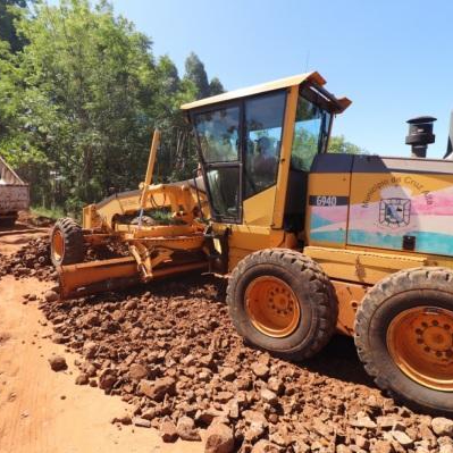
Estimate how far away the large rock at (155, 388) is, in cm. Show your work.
Opposite edges: (138, 390), (176, 384)
Actual size ≈ 30.1 cm
Size in pixels = sqrt((176 - 138)^2 + (390 - 384)^2) = 38 px
Focal length ≈ 380 px
Distance from the camera = focal length * actual size / size in pixels = 380 * 30.1 / 38 = 301.0 cm
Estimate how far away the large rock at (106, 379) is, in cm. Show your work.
Opposite edges: (107, 369), (107, 392)
Actual size ≈ 19.6 cm
Size in pixels = 392 - 369 = 23 px
Distance from the camera = focal length * actual size / size in pixels = 380 * 19.6 / 23 = 323.8 cm
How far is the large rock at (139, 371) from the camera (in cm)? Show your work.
Opposite edges: (128, 371), (148, 371)
Actual size ≈ 17.2 cm
Size in pixels = 148 - 128 = 20 px
Distance from the camera = focal length * actual size / size in pixels = 380 * 17.2 / 20 = 326.8 cm
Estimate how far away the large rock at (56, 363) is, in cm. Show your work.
Opposite edges: (48, 363), (67, 363)
Actual size ≈ 17.5 cm
Size in pixels = 67 - 48 = 19 px
Distance from the camera = focal length * actual size / size in pixels = 380 * 17.5 / 19 = 350.0 cm
